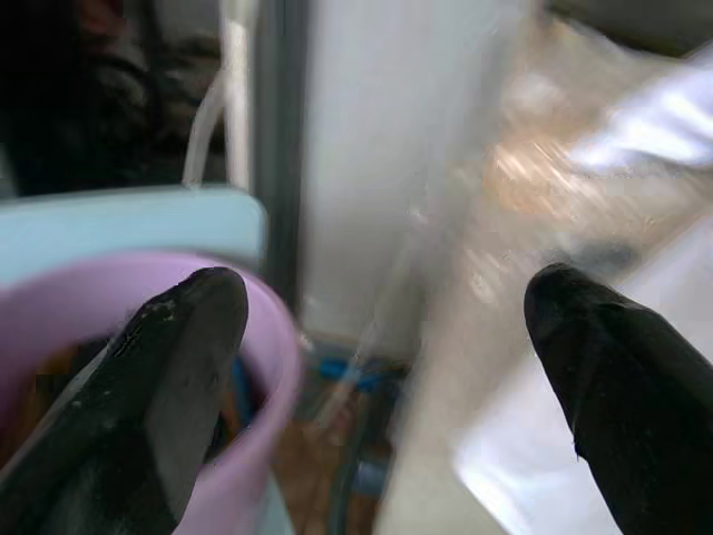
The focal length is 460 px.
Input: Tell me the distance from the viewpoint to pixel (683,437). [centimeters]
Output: Approximately 5.8 cm.
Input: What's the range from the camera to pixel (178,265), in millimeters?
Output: That's 463 mm.
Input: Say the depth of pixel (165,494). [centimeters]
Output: Around 6.4 cm.
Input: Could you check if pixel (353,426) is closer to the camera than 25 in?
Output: No.
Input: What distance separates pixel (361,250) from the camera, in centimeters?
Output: Depth: 84.5 cm.
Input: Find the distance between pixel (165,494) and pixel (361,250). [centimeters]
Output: They're about 78.4 cm apart.
